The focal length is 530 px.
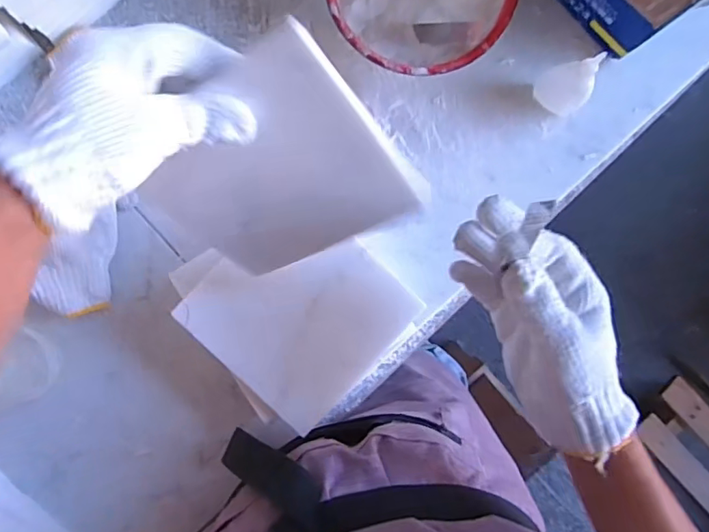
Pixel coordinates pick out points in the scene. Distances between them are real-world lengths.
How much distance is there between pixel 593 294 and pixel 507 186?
0.699 feet

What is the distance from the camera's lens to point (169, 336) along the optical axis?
20.25 inches

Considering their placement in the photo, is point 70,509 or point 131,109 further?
point 70,509

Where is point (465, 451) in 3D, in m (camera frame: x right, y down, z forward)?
(0.091, 0.153, 0.444)

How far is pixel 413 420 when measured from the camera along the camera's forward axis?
18.12 inches

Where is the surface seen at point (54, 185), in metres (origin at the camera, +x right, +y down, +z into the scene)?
(-0.135, -0.036, 0.236)

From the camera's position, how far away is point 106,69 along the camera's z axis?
24.6 centimetres

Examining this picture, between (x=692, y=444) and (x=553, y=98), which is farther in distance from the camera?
(x=692, y=444)

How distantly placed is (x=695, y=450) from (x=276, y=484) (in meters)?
1.15

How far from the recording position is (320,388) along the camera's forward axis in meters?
0.45

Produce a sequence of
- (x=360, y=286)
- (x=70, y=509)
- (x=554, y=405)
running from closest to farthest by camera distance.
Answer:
1. (x=554, y=405)
2. (x=360, y=286)
3. (x=70, y=509)

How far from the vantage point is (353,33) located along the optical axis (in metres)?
0.47

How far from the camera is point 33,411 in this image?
19.68 inches

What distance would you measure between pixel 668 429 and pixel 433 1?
110.9cm

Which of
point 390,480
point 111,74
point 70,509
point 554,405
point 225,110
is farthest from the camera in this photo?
point 70,509

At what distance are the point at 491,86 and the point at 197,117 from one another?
341 mm

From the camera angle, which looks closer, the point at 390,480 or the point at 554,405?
the point at 554,405

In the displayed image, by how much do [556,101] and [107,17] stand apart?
44.0 centimetres

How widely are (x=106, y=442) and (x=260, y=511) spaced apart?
7.92 inches

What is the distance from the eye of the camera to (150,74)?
0.26 metres

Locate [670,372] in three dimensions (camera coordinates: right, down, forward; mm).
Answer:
(701, 236, 1215)

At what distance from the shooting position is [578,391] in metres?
0.32

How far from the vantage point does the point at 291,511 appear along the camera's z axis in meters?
0.38
